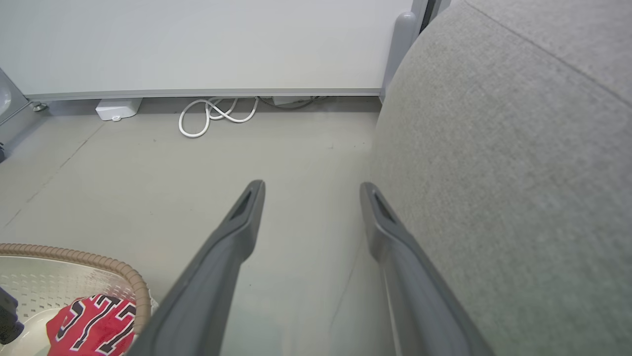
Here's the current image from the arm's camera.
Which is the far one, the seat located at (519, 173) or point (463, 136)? Point (463, 136).
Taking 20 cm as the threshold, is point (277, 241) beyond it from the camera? Yes.
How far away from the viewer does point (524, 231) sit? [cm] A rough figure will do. 9 cm.
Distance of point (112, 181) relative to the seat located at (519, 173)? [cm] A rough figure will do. 64 cm.
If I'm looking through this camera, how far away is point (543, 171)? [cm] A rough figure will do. 9 cm.
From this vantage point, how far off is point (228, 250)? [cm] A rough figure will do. 7 cm.
